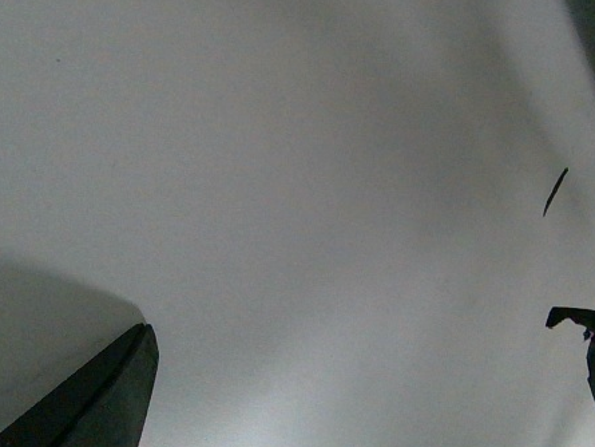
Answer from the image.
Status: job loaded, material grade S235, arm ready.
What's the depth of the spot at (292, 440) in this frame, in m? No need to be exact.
about 0.13 meters
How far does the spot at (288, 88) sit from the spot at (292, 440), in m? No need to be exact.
about 0.08 meters
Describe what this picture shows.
A close view of a smooth, plain surface with soft shadows, with a dark pointed finger at the lower left and small black shapes near the right edge.
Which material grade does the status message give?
S235
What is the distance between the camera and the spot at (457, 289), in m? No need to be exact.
about 0.16 meters
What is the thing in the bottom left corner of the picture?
A dark, pointed gripper finger
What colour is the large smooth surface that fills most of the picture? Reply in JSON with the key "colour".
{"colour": "grey"}
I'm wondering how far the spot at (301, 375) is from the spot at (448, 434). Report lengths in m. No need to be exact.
about 0.08 meters
